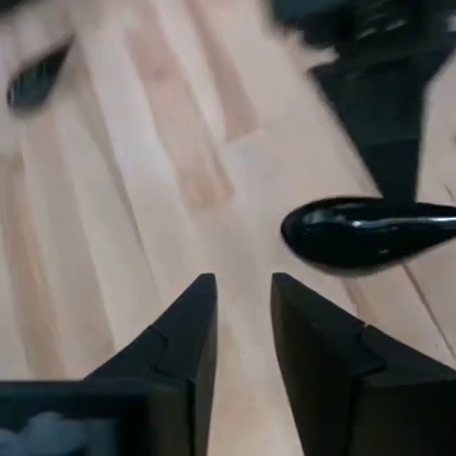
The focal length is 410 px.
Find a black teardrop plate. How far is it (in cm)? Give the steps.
Position in the image: (351, 234)
Endpoints: (392, 265), (395, 203)
Apparent size = √((395 - 392)² + (265 - 203)²) = 62 px
True size ≈ 2.8 cm
Depth = focal length · true size / apparent size = 410 · 2.8 / 62 = 18.5 cm
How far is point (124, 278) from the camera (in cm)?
33.8
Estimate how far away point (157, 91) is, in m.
0.391
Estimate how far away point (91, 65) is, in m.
0.421
